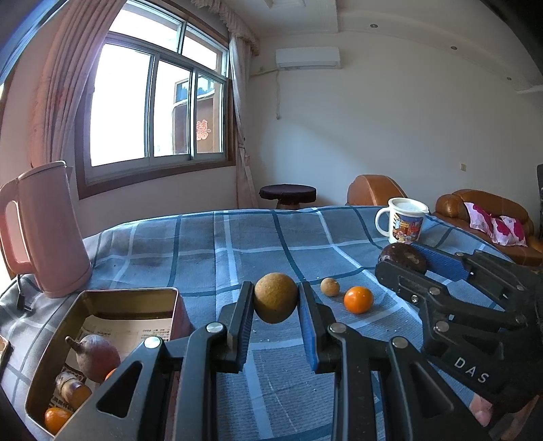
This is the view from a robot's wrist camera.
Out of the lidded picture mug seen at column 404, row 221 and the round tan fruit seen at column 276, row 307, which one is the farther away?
the lidded picture mug
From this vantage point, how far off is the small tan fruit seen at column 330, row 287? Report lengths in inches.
~10.5 inches
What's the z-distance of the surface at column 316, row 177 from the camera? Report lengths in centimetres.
~248.3 centimetres
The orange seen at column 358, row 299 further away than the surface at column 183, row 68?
no
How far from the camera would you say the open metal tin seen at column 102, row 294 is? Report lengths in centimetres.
~18.6 centimetres
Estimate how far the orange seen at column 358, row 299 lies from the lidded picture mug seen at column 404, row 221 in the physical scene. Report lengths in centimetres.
~25.5 centimetres
